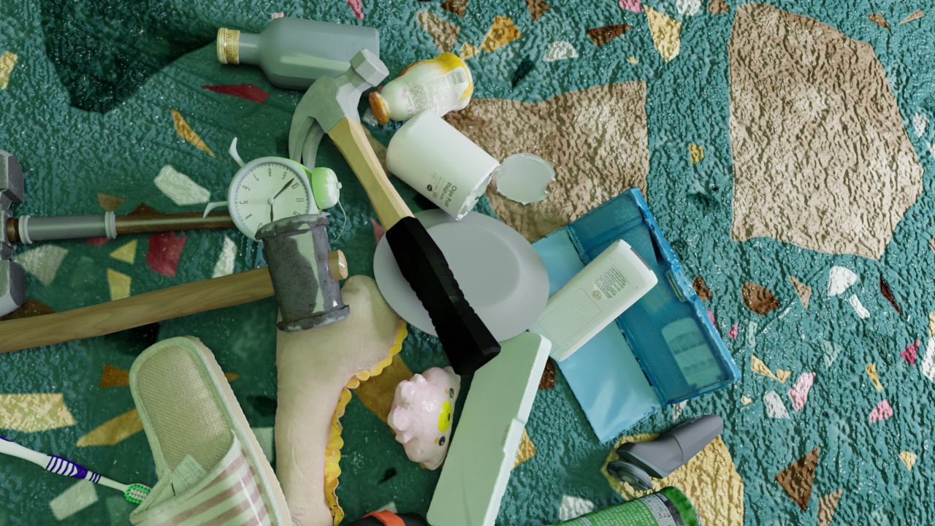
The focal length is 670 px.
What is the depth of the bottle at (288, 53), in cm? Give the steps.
Endpoints: (217, 53), (379, 53)
Physical size ≈ 17.0 cm
Size in pixels = 379 − 217 = 162 px
Depth = focal length × physical size / size in pixels = 670 × 17.0 / 162 = 70.3 cm
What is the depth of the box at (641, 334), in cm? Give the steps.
Endpoints: (578, 217), (678, 403)
Physical size ≈ 23.0 cm
Size in pixels = √((678 − 578)² + (403 − 217)²) = 211 px
Depth = focal length × physical size / size in pixels = 670 × 23.0 / 211 = 73.0 cm
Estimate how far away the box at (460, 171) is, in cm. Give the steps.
Endpoints: (395, 133), (545, 198)
Physical size ≈ 17.1 cm
Size in pixels = √((545 − 395)² + (198 − 133)²) = 163 px
Depth = focal length × physical size / size in pixels = 670 × 17.1 / 163 = 70.3 cm
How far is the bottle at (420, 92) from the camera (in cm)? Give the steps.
Endpoints: (370, 108), (471, 74)
Physical size ≈ 11.3 cm
Size in pixels = √((471 − 370)² + (108 − 74)²) = 107 px
Depth = focal length × physical size / size in pixels = 670 × 11.3 / 107 = 70.8 cm
